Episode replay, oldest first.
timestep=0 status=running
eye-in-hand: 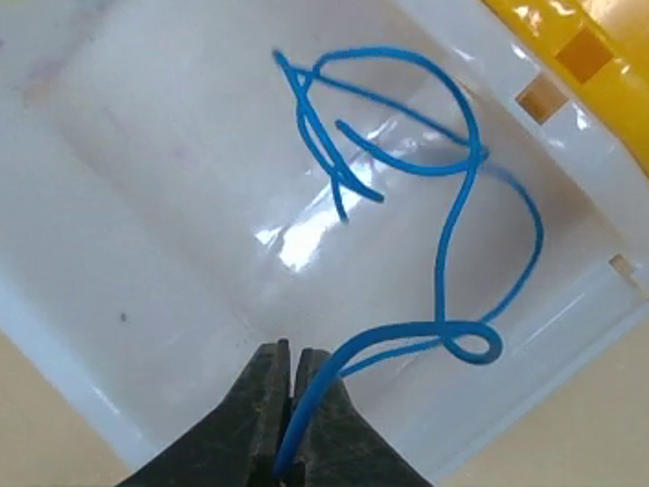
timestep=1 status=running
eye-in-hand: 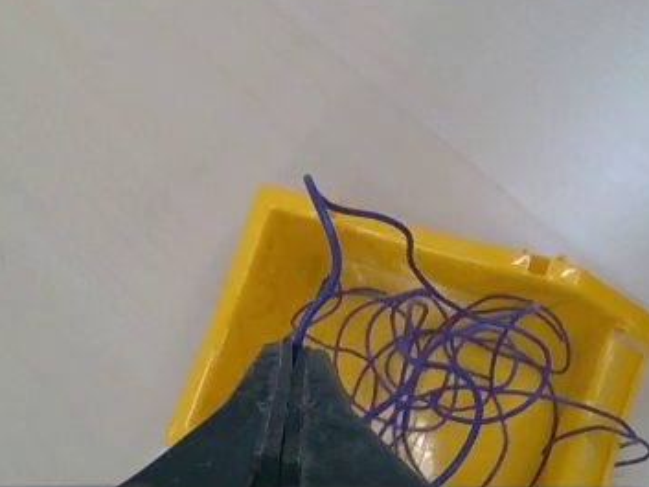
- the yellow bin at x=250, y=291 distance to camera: 12.4 in.
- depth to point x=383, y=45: 15.7 in.
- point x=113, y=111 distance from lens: 16.9 in.
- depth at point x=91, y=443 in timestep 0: 9.8 in.
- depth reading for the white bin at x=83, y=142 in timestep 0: 9.1 in.
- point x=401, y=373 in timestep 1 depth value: 13.6 in.
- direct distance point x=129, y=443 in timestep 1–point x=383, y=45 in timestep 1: 10.1 in.
